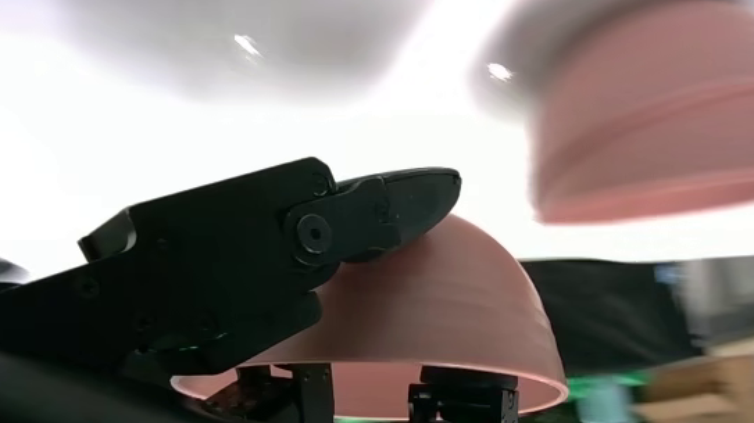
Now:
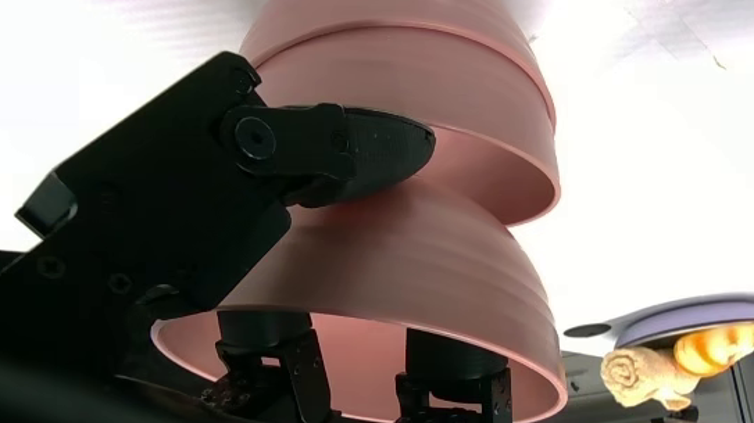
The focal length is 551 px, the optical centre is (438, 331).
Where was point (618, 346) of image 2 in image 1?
out of view
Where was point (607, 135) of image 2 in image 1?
out of view
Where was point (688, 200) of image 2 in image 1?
out of view
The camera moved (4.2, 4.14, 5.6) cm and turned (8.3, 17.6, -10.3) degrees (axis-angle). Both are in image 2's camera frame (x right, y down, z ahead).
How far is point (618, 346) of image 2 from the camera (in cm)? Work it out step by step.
Same point in image 1: out of view, so can't triangulate
Depth ≈ 62.6 cm
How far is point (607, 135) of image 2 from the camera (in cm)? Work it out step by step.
Same point in image 1: out of view, so can't triangulate
Depth ≈ 30.7 cm
